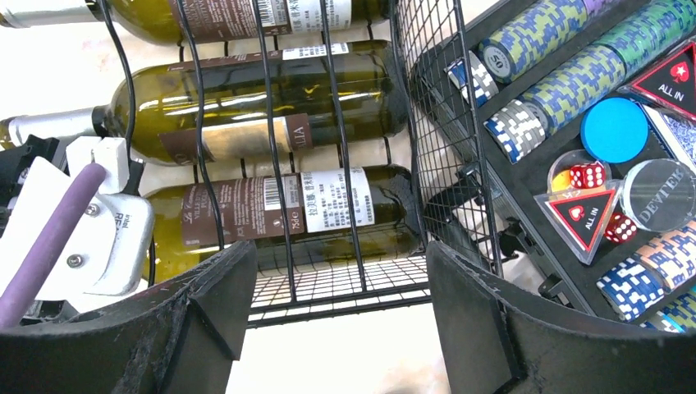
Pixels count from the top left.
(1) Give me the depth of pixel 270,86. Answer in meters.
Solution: 0.239m
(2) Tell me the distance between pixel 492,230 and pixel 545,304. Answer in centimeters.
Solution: 11.9cm
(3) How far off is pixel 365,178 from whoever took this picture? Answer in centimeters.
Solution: 24.9cm
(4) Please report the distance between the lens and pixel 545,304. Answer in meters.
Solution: 0.082m
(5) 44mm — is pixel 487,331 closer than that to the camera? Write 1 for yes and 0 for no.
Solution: 0
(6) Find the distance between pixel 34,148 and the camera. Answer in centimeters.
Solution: 17.3cm
